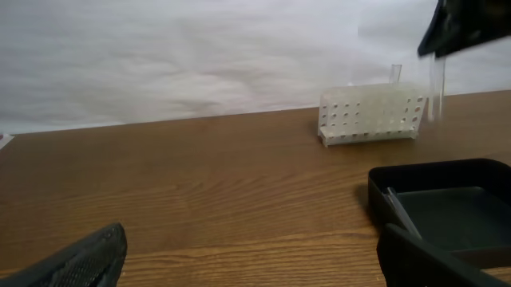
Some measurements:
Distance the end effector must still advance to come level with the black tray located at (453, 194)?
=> About 9.0 in
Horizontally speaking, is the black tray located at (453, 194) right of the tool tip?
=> Yes
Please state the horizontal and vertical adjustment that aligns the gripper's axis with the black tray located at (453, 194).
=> Right by 10.4 in, down by 5.6 in
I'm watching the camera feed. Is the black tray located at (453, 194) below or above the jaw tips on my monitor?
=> Above
